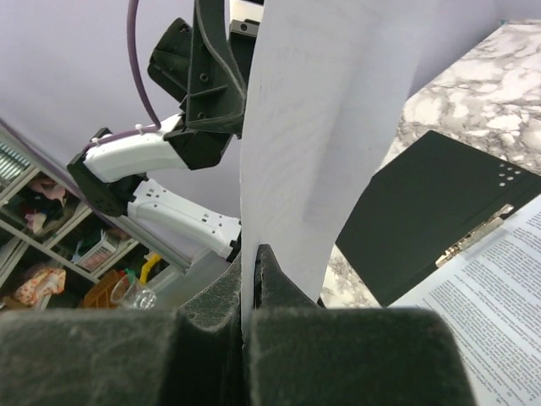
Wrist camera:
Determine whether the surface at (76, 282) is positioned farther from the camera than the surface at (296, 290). Yes.
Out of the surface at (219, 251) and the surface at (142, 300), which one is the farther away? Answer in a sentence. The surface at (142, 300) lies farther out.
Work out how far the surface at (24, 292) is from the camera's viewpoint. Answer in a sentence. I'd say 222 centimetres.
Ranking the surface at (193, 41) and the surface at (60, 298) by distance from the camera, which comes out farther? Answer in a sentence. The surface at (60, 298) is further.
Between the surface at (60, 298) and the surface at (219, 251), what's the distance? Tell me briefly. Somewhere around 270 centimetres.
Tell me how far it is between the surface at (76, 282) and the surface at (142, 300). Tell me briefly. Roughly 209 centimetres.
